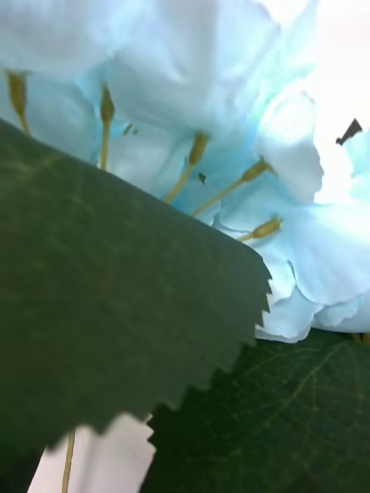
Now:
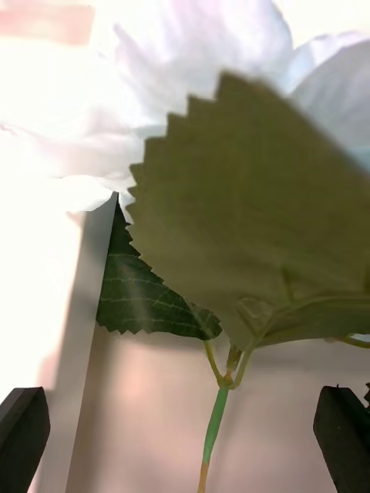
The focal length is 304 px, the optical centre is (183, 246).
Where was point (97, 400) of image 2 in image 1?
out of view
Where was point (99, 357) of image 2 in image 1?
out of view
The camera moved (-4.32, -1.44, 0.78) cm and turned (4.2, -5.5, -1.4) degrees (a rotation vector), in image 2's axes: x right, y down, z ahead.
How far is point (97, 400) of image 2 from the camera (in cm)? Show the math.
Match in image 1: out of view, so can't triangulate
Estimated depth ≈ 14.4 cm
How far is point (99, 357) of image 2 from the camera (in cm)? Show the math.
Match in image 1: out of view, so can't triangulate
Estimated depth ≈ 14.6 cm
